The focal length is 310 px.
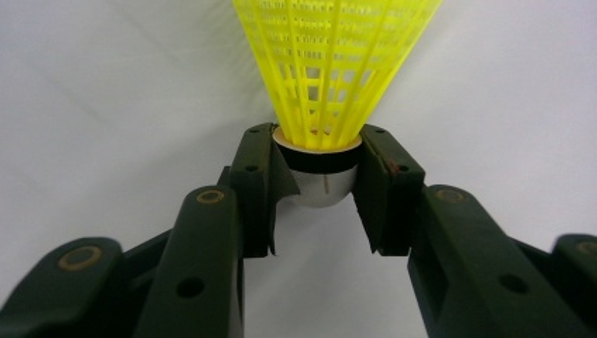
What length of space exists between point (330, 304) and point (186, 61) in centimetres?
10.7

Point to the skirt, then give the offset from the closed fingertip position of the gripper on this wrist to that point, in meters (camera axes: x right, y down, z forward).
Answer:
[331, 64], offset (0.002, -0.016, -0.047)

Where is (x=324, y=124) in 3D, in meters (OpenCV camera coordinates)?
(0.006, -0.010, 0.071)

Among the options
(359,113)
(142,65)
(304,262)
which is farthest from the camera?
(304,262)

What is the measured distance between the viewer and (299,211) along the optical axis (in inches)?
4.52

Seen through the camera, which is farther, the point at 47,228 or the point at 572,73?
the point at 572,73

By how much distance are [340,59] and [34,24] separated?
9.1cm

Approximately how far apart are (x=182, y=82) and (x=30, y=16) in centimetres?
4.4

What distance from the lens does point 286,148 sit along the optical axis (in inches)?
2.97

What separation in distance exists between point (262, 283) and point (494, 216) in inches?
4.06

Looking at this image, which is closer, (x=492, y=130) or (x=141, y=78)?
(x=141, y=78)

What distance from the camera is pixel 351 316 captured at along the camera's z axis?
129 mm

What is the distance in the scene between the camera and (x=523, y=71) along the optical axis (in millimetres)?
120

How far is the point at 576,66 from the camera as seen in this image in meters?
0.124

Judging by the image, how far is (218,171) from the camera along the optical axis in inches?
4.19

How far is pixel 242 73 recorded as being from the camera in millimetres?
101

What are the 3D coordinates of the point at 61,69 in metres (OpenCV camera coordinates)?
(-0.072, -0.030, 0.092)

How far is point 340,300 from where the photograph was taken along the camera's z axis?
0.126m
